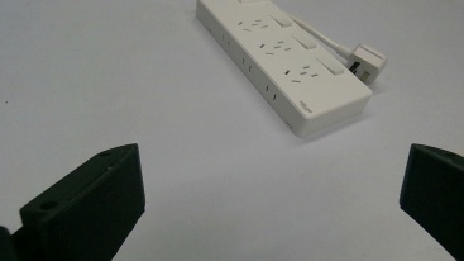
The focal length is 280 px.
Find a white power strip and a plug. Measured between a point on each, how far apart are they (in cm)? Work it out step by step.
White power strip: pixel (309, 86), depth ~ 25.0 cm
Plug: pixel (367, 60), depth ~ 28.0 cm
Difference in the image plane ~ 7.5 cm
Depth difference = 28.0 - 25.0 = 3.0 cm
Distance = sqrt(difference in the image plane**2 + depth difference**2) = sqrt(7.5**2 + 3.0**2) = 8.1 cm
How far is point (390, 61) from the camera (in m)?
0.339
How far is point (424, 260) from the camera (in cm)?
19.5
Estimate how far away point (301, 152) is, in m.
0.234
